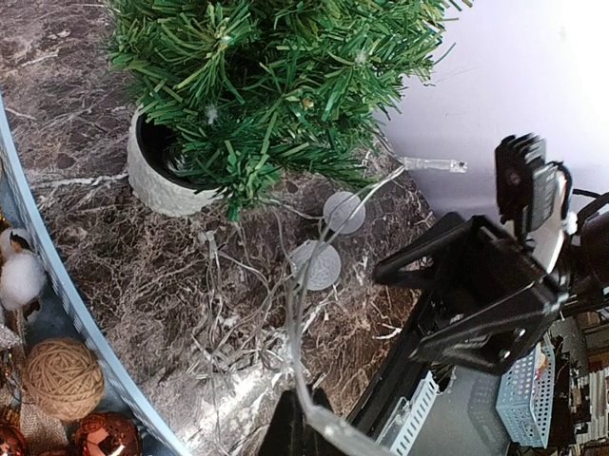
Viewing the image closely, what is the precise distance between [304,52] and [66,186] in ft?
0.756

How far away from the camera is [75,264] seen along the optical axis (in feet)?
0.699

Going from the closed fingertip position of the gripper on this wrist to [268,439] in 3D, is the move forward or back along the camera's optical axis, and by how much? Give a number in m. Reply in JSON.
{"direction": "back", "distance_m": 0.028}

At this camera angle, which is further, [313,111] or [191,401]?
[191,401]

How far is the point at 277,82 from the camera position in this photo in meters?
0.110

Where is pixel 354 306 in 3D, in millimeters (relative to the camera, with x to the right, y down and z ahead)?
(69, 92, 378)

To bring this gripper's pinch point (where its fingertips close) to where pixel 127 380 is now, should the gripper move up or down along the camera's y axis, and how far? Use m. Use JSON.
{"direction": "down", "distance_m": 0.025}

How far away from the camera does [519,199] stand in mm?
173

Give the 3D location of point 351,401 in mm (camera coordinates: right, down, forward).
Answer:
(61, 191, 325)

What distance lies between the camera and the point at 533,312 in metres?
0.150

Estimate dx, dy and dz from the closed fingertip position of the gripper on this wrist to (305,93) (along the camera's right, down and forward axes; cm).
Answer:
(0.1, -10.2, 1.6)

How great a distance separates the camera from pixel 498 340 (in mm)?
174

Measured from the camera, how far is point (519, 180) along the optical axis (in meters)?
0.165

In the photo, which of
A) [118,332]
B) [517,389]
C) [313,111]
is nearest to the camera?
[313,111]

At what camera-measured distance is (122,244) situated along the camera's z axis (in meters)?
0.242

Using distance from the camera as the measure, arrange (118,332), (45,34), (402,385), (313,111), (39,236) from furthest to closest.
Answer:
1. (402,385)
2. (45,34)
3. (118,332)
4. (39,236)
5. (313,111)

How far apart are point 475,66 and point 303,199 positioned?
42.2cm

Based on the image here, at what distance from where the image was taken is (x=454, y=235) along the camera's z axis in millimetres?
218

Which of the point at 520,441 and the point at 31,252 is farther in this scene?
the point at 520,441

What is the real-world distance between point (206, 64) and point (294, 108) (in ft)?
0.120

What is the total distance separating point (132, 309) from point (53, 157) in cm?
14.9

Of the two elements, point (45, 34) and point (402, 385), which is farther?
point (402, 385)

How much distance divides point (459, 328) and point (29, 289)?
255mm

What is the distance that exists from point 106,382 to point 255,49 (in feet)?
0.754

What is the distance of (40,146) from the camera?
0.712ft

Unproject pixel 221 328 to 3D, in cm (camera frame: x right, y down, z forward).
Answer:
(-6.5, 8.7, 27.2)

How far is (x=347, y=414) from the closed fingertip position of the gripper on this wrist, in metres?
0.274
